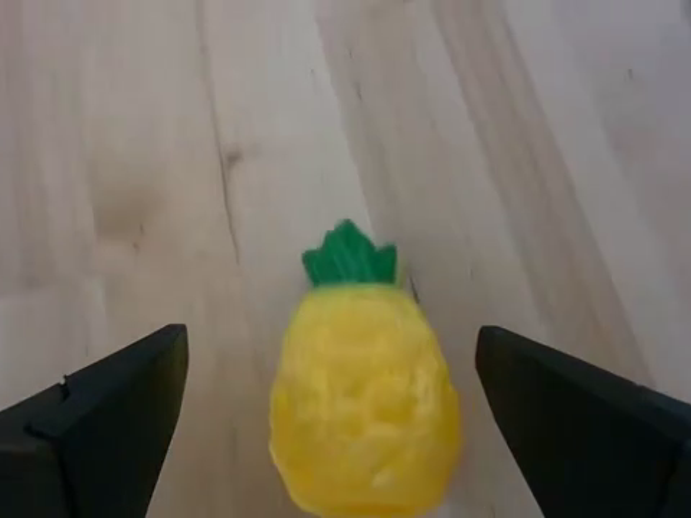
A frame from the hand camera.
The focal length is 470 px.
In the wrist cam, what up/down offset separates the end effector's pointing axis from the yellow toy pineapple?

Offset is 0.2 centimeters down.

